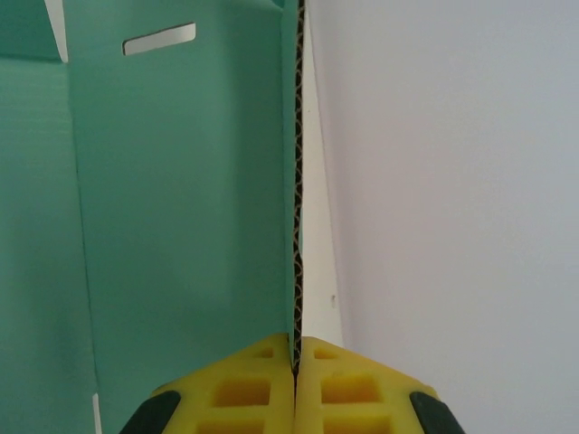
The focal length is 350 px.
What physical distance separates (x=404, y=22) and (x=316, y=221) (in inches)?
11.20

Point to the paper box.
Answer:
[54, 227]

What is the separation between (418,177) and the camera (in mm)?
487

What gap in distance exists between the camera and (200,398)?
0.203 ft

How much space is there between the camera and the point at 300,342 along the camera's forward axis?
82mm

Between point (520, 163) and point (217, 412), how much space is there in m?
0.475

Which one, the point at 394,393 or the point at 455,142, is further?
the point at 455,142

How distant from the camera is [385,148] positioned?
502mm

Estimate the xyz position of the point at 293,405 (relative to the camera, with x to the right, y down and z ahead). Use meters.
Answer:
(0.000, 0.033, 0.061)

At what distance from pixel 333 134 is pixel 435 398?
499 millimetres

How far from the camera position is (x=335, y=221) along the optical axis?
0.560 m

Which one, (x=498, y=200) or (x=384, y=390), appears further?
(x=498, y=200)

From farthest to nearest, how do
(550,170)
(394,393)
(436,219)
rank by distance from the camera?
(436,219) → (550,170) → (394,393)

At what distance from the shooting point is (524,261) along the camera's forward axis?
0.440 m

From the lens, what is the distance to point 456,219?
472 millimetres

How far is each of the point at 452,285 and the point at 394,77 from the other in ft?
0.977

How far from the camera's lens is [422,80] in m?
0.460

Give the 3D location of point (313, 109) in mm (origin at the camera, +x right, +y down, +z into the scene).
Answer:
(30, -143, 472)
